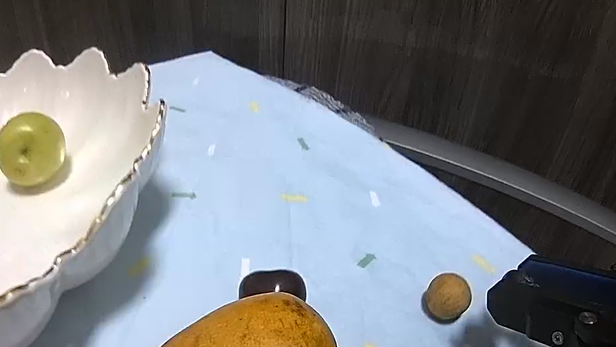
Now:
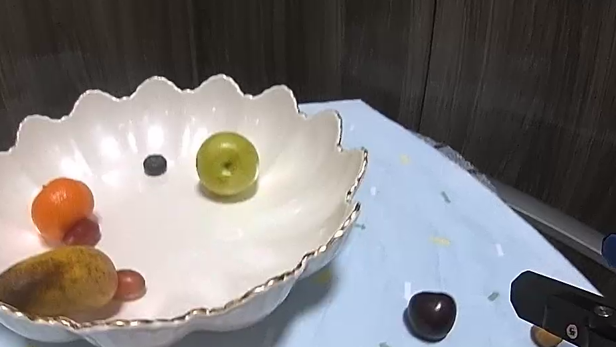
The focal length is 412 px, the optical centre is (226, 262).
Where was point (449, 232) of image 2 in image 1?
[307, 185]
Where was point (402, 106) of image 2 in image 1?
[262, 50]
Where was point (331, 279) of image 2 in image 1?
[146, 269]
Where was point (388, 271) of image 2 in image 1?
[222, 247]
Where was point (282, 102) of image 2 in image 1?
[92, 66]
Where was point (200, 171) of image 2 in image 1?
[0, 164]
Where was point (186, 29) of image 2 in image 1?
[32, 7]
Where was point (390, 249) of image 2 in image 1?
[226, 218]
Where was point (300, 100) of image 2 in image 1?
[153, 63]
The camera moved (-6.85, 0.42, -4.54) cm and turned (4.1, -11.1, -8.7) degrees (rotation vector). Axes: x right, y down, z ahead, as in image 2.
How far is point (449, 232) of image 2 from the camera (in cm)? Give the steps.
Match in image 1: (307, 185)
Lens distortion: too large to triangulate
Estimated depth ~ 28.0 cm
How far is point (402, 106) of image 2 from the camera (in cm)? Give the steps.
Match in image 1: (262, 50)
Lens distortion: too large to triangulate
Estimated depth ~ 45.3 cm
